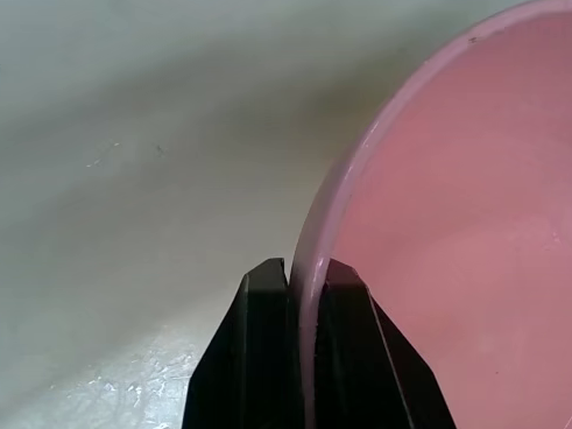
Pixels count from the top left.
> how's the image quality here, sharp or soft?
Somewhat soft and grainy
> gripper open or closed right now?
It's mostly closed, with the jaws on either side of a thin rim.
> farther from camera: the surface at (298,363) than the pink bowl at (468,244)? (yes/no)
no
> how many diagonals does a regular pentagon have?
A regular pentagon has five diagonals.
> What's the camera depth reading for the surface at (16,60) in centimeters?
23.3 centimetres
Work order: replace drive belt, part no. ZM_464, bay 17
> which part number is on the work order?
ZM_464
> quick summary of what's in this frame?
Two dark gripper jaws straddle the rim of a pink, round-edged object over a pale, slightly shiny surface.
